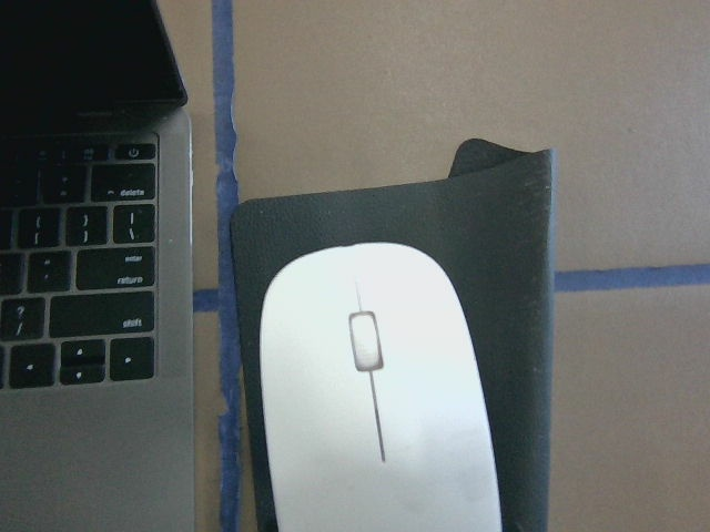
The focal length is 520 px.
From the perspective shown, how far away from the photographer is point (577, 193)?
0.25 meters

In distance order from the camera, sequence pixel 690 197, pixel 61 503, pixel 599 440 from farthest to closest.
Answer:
pixel 690 197, pixel 599 440, pixel 61 503

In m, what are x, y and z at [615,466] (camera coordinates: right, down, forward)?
(0.114, 0.087, 0.226)

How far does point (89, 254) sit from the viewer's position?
21.3 centimetres

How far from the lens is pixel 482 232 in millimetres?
236

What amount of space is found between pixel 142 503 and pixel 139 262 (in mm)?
95

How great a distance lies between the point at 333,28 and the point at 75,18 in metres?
0.12

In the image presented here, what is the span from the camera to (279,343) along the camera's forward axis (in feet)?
0.53

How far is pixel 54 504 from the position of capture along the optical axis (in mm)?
196

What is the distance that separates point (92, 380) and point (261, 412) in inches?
2.66

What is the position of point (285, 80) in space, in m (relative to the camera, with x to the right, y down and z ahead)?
(-0.033, -0.090, 0.245)

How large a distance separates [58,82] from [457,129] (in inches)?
6.86

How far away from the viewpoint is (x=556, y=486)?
221 millimetres

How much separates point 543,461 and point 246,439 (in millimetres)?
124

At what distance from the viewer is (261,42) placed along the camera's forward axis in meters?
0.25

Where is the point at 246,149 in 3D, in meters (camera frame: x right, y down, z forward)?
(-0.050, -0.055, 0.237)

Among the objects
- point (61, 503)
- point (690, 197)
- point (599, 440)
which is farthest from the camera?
point (690, 197)

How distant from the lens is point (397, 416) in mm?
159

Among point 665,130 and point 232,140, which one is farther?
point 665,130

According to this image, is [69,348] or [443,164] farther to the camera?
[443,164]

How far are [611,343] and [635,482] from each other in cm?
6.1

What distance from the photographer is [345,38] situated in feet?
0.83

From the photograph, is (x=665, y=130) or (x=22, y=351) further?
(x=665, y=130)
